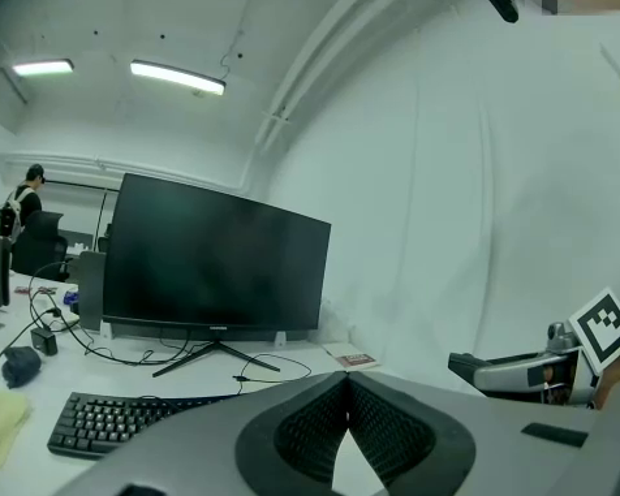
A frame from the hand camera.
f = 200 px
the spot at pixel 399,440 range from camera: 0.050 metres
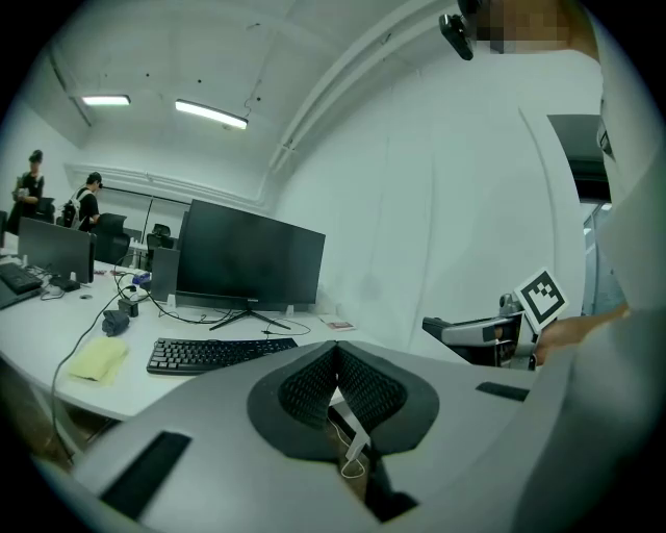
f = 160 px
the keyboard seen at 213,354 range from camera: 0.332 metres
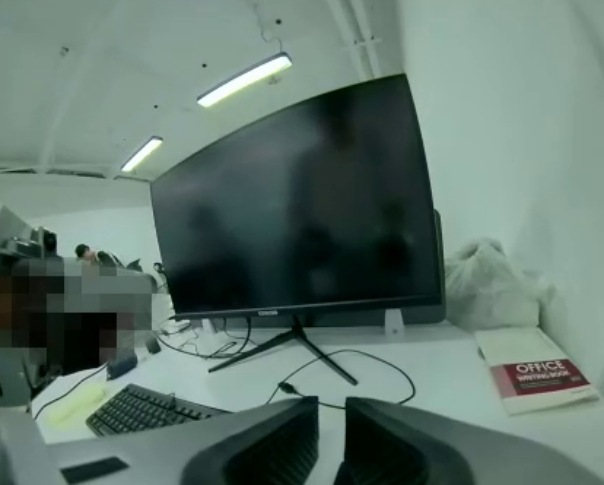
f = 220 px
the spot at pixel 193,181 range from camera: 0.457 metres
